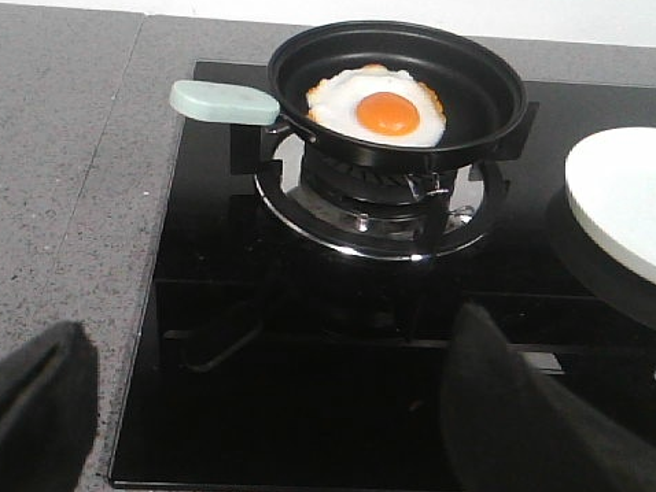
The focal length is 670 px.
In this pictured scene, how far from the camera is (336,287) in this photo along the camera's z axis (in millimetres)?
410

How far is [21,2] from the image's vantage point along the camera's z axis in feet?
2.168

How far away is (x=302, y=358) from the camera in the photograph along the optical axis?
0.368m

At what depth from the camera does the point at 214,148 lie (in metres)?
0.509

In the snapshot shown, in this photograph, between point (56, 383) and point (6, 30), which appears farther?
point (6, 30)

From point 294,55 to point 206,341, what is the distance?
21.2cm

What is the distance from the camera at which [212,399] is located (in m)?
0.342

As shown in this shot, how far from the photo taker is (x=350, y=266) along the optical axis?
425mm

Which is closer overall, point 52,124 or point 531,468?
point 531,468

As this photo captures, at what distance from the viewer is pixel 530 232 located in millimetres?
470

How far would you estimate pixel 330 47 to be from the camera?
0.487 metres

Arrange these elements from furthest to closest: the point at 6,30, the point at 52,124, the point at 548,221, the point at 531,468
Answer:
the point at 6,30
the point at 52,124
the point at 548,221
the point at 531,468

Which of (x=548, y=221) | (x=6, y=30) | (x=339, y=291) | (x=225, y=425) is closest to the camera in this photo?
(x=225, y=425)

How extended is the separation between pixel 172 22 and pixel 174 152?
9.04 inches

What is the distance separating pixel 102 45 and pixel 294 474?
0.463 m

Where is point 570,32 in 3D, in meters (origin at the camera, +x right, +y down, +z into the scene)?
(0.253, -0.225, 0.720)

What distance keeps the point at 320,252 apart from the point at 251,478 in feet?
0.520

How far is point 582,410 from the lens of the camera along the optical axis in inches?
3.45

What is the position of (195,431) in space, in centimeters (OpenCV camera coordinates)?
(-6.5, 9.0, 32.8)

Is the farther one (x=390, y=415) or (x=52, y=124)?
(x=52, y=124)

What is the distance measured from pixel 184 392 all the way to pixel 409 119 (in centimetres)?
21.1

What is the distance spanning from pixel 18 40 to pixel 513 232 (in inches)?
18.60

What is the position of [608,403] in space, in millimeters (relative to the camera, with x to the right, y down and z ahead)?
(147, 82, 368)
